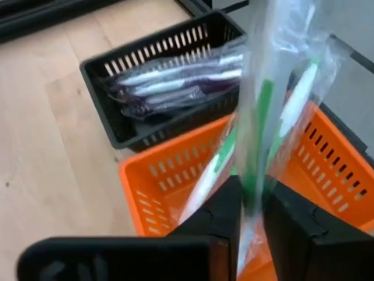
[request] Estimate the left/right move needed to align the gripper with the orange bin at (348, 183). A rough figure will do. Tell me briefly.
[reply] Best guess: 3 in right.
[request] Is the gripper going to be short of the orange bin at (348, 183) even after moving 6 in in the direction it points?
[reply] No.
